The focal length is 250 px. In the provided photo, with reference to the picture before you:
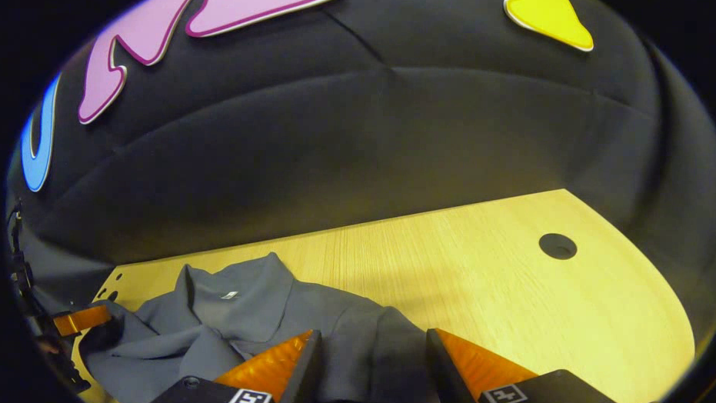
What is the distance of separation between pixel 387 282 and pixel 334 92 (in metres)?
0.223

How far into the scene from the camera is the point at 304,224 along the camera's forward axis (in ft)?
1.123

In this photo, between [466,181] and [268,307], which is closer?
[268,307]

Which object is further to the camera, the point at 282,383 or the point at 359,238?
the point at 359,238

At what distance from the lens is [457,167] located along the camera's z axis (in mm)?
290

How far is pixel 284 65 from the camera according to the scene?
184mm

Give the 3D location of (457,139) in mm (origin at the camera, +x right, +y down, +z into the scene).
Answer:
(113, -83, 260)

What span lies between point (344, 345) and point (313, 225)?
0.214m

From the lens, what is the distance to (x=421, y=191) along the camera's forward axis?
1.038 feet

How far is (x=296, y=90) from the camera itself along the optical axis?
204mm

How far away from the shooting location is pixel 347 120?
23.4 centimetres

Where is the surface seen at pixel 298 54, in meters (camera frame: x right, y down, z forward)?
(-0.053, -0.149, 0.179)

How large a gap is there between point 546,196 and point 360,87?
0.342 m

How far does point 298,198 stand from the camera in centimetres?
30.2

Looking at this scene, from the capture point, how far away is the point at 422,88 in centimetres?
21.4

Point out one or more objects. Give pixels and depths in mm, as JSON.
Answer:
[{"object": "desk", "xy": [526, 293], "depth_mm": 182}]

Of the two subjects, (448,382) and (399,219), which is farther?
(399,219)

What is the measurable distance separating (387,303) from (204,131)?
0.903 feet
